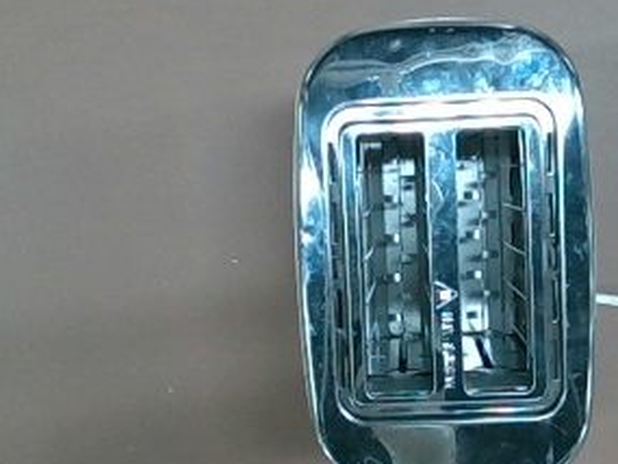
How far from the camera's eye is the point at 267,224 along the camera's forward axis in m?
0.622

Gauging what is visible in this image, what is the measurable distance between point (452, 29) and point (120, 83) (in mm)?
292

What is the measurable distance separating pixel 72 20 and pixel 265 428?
1.090ft

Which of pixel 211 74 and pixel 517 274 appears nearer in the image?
pixel 517 274

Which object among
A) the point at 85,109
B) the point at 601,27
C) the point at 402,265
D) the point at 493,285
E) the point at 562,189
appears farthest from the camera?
the point at 85,109

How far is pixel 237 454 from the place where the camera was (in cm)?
63.8

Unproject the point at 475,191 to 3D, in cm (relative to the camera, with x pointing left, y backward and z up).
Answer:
(-10.2, -50.4, 2.5)

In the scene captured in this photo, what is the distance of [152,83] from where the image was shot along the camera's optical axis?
624 mm

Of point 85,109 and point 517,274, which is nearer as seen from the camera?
point 517,274

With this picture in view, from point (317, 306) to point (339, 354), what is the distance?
0.091ft

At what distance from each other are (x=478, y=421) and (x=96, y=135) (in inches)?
14.01

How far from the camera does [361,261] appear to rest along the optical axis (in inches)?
17.56

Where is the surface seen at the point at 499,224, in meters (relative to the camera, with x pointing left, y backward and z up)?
(-0.117, -0.505, 0.005)

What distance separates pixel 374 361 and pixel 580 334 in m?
0.110

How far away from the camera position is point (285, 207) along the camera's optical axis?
2.031 ft

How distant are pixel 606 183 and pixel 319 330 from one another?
269mm

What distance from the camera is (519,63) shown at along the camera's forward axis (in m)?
0.417

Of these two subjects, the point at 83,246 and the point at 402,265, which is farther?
the point at 83,246

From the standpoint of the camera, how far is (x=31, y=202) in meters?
0.641

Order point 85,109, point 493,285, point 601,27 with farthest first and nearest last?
point 85,109 → point 601,27 → point 493,285

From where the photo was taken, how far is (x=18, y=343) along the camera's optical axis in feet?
2.135

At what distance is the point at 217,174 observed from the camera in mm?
623

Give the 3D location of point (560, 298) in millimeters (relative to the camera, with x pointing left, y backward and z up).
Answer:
(-132, -431, -35)
